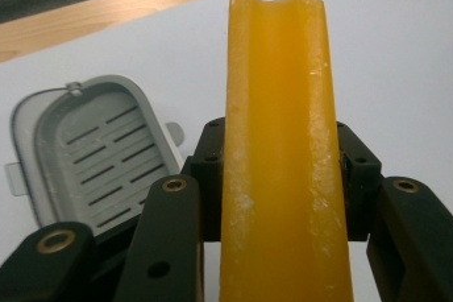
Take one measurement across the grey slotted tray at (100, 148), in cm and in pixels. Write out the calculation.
Physical size: about 8.9 cm
Edges: (26, 176), (167, 133)
Size in the image = sqrt((167 - 26)^2 + (176 - 133)^2) = 147 px
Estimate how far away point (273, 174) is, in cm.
7.7
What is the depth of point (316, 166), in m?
0.078
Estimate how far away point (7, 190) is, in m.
0.210
